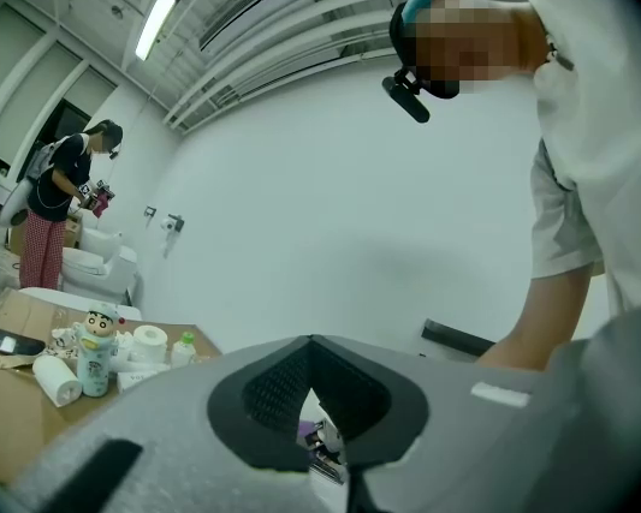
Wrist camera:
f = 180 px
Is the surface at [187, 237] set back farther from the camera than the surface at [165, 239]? No.
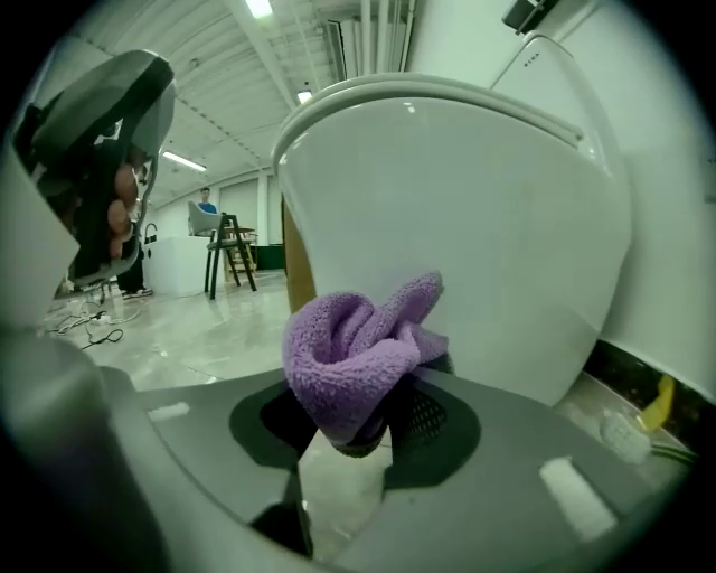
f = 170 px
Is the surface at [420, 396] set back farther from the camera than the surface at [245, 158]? No.
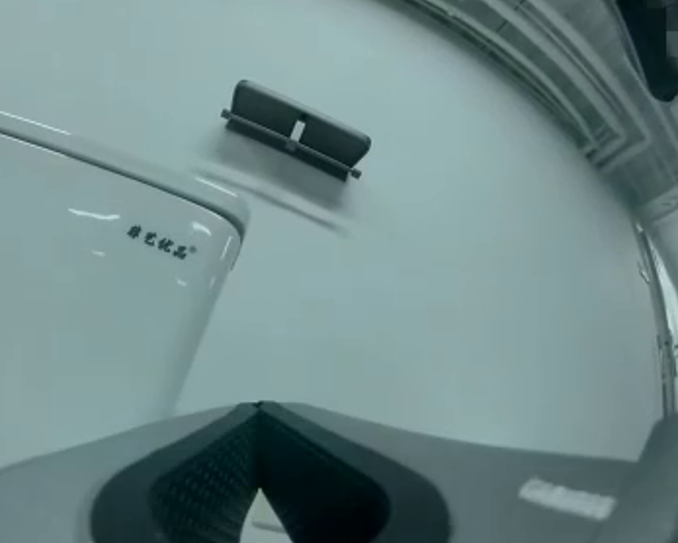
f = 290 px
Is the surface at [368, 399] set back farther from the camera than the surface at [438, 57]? No.
